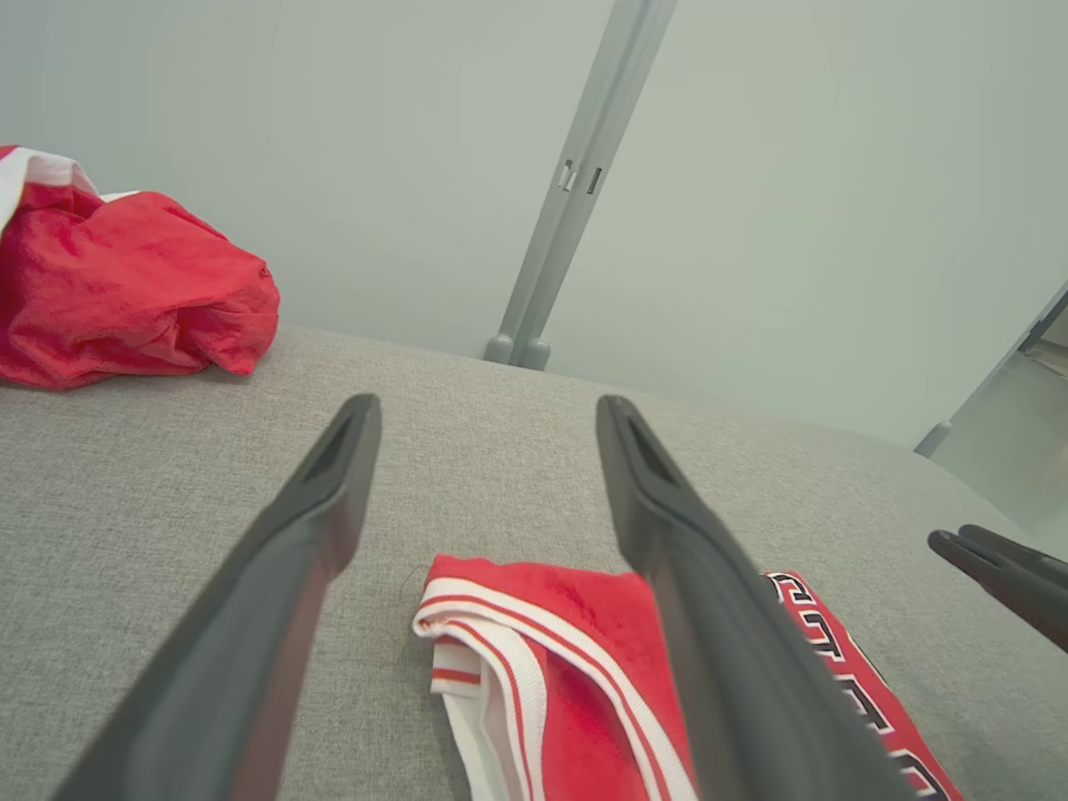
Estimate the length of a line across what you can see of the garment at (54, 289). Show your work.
Actual span ≈ 12.3 cm
Endpoints: (31, 150), (71, 386)
Span in the image = √((71 − 31)² + (386 − 150)²) = 239 px
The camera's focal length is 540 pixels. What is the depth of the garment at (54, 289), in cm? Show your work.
Distance from the camera = focal length × actual span ÷ span in the image = 540 × 12.3 ÷ 239 = 27.8 cm
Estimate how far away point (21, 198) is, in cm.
26.8
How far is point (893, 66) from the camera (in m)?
0.647
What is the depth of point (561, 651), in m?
0.197
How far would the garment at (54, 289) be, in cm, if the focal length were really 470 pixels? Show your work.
Distance from the camera = focal length × actual span ÷ span in the image = 470 × 12.3 ÷ 239 = 24.2 cm
